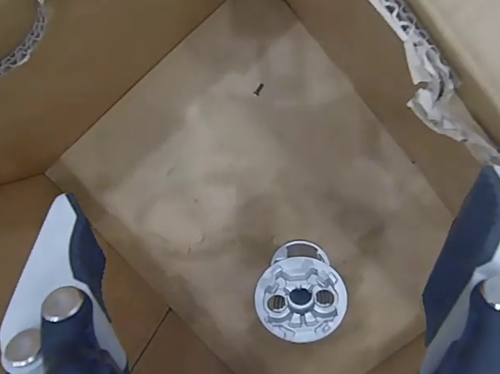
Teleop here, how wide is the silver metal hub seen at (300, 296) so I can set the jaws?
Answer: 5.7 centimeters
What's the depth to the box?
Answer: 27.3 centimeters
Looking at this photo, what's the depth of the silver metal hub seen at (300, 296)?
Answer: 23.9 centimeters
